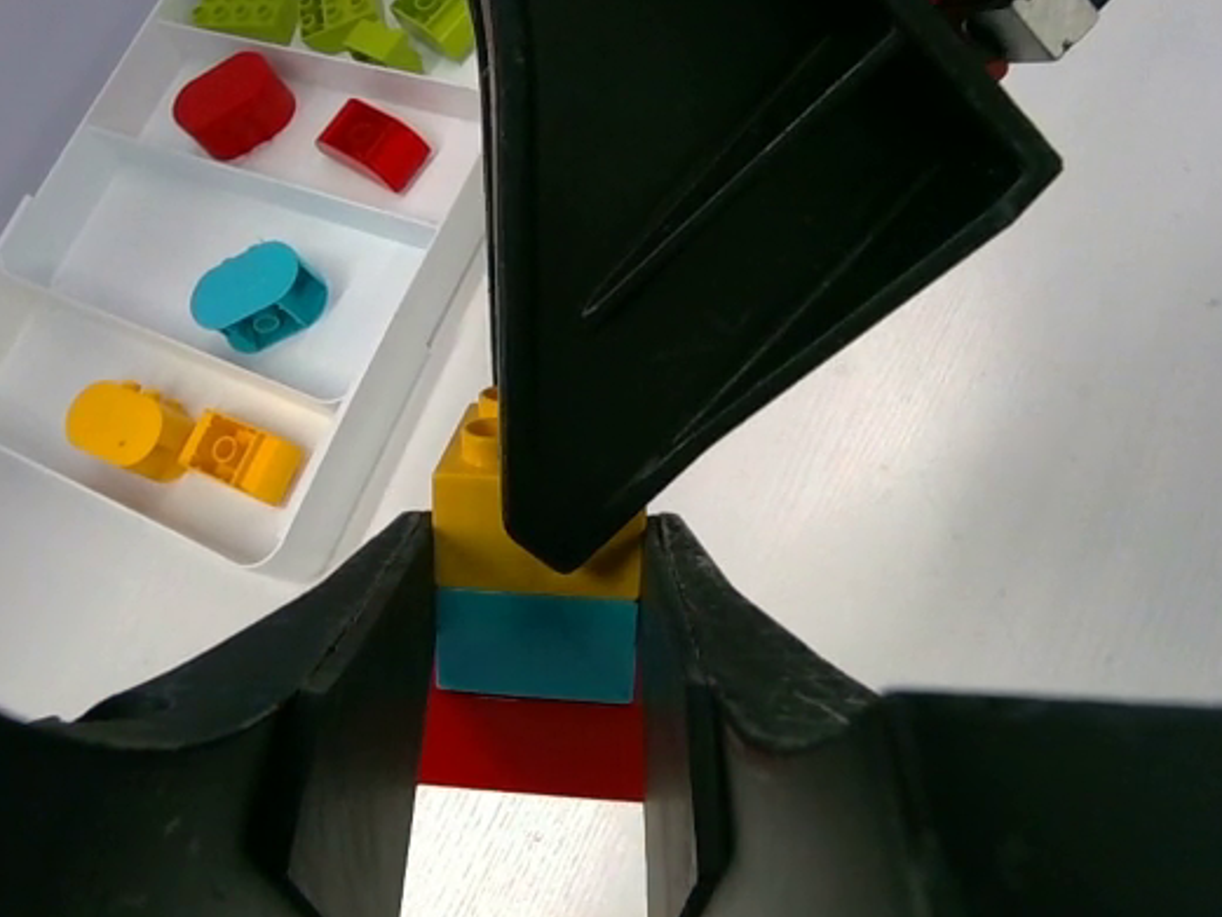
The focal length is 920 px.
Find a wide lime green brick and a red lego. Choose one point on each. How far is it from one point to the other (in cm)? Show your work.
Wide lime green brick: at (345, 5), depth ≈ 52.9 cm
Red lego: at (231, 106), depth ≈ 51.1 cm
Gap in the image plane ≈ 8.9 cm
Depth gap = 52.9 - 51.1 = 1.8 cm
Straight-line distance = sqrt(gap in the image plane^2 + depth gap^2) = sqrt(8.9^2 + 1.8^2) = 9.1 cm
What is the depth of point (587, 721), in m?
0.145
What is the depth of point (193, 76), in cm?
57.0
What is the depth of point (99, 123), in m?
0.544
